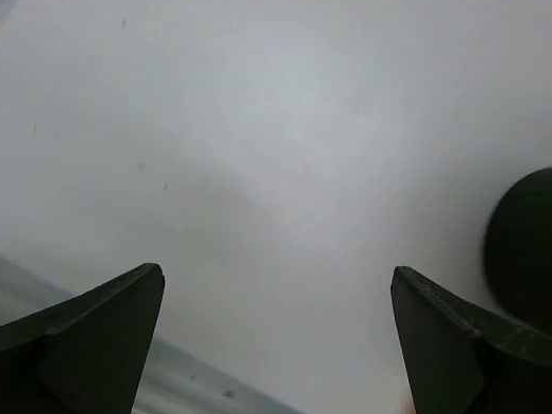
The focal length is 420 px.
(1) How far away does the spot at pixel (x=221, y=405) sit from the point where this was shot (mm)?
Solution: around 413 mm
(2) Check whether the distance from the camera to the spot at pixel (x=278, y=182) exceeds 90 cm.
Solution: no
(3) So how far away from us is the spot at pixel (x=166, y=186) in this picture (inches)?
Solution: around 15.3 in
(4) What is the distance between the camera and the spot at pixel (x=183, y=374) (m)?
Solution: around 0.406 m
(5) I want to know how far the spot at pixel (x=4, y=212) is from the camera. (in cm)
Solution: around 36.9 cm
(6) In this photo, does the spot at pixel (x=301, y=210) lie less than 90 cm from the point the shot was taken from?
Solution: yes
